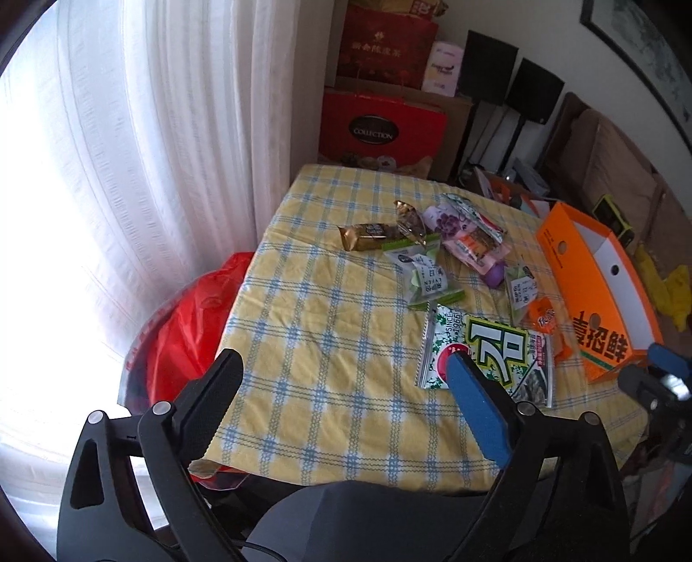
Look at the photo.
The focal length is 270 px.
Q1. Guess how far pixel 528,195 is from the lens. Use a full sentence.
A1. The distance between the lens and pixel 528,195 is 721 mm.

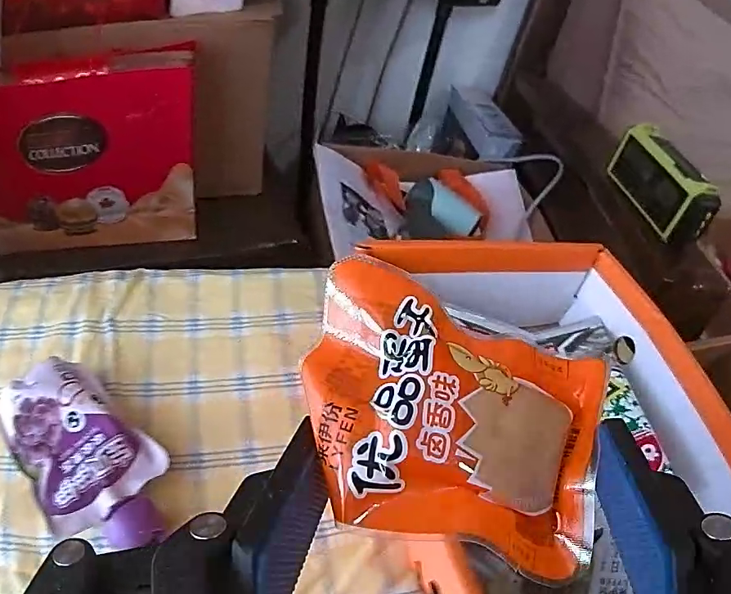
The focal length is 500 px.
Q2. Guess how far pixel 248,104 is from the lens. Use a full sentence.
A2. The distance between the lens and pixel 248,104 is 611 mm.

